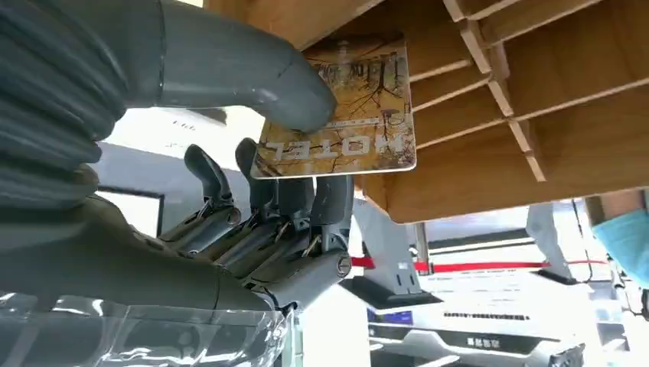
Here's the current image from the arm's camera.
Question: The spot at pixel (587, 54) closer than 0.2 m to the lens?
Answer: yes

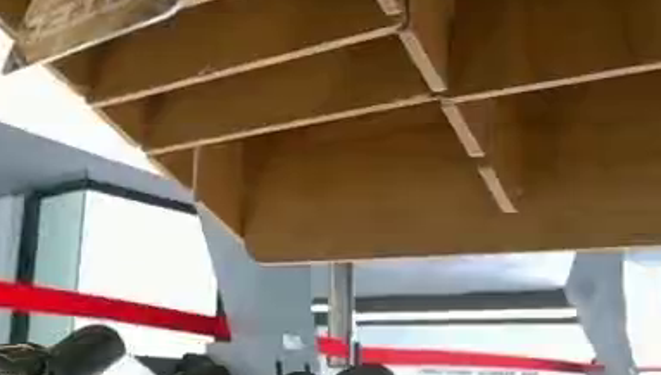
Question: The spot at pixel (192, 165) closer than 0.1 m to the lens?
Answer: no

